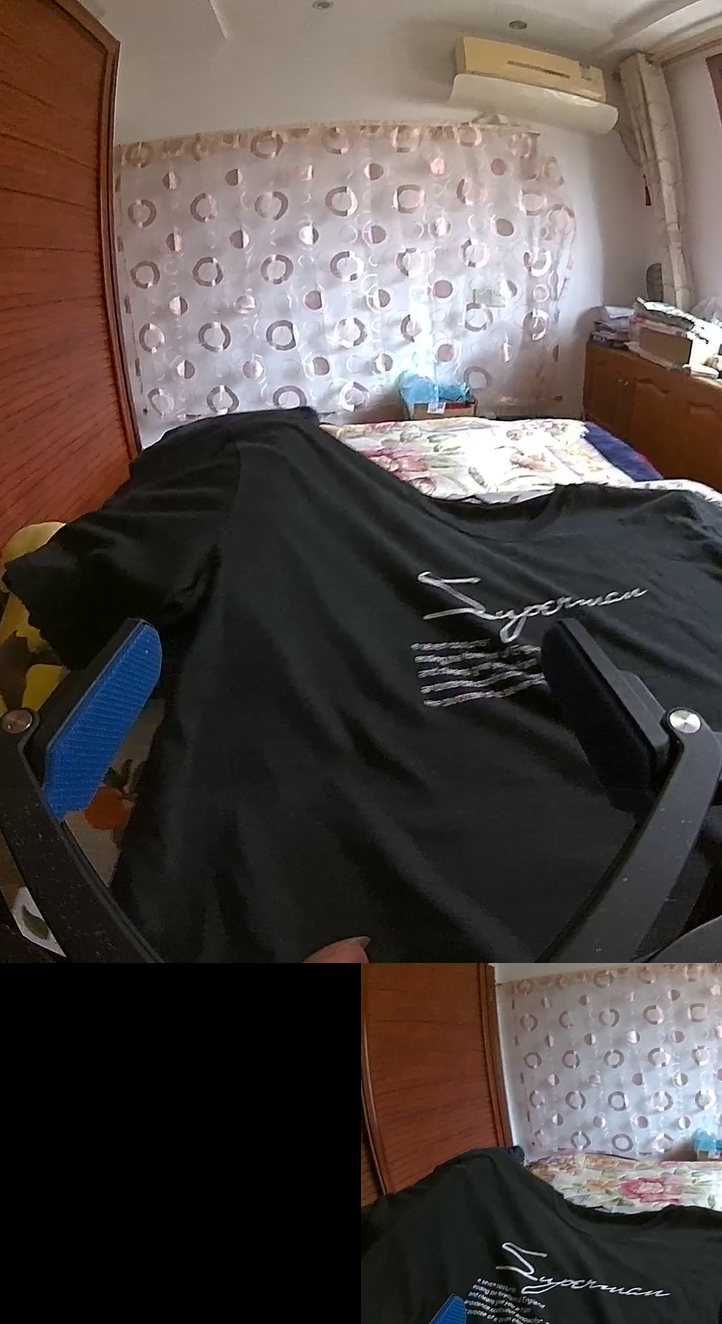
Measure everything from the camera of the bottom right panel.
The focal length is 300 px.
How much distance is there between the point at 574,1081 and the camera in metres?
2.17

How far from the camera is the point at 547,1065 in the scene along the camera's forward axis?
2.23 meters

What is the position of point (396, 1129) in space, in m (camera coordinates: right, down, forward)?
(-0.470, -0.067, 0.910)

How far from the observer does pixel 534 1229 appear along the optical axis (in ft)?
1.27

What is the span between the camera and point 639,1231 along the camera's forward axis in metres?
0.36

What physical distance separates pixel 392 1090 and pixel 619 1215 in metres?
0.82

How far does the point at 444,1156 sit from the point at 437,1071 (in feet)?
1.06

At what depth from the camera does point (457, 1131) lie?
1.19 meters

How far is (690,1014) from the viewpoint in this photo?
1.73 m

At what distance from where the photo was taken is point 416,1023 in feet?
3.18

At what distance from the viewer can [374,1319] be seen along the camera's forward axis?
0.24 meters

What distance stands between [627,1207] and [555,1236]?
687mm

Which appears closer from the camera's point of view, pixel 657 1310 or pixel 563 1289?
pixel 657 1310

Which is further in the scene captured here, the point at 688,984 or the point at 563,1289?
the point at 688,984

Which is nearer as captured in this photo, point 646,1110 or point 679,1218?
point 679,1218

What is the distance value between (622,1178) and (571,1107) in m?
1.06

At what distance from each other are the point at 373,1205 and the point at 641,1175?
1.10 metres

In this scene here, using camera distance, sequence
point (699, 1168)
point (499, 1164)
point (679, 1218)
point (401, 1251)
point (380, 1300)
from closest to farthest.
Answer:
point (380, 1300), point (401, 1251), point (679, 1218), point (499, 1164), point (699, 1168)

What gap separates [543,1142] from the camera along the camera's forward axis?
238.3 centimetres

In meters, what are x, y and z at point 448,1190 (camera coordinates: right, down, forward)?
(-0.130, 0.059, 0.408)

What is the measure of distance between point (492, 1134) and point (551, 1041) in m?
1.08

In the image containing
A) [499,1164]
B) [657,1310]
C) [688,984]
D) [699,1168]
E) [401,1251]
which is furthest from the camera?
[688,984]

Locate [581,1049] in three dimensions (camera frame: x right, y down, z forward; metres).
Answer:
(0.261, -0.680, 2.097)
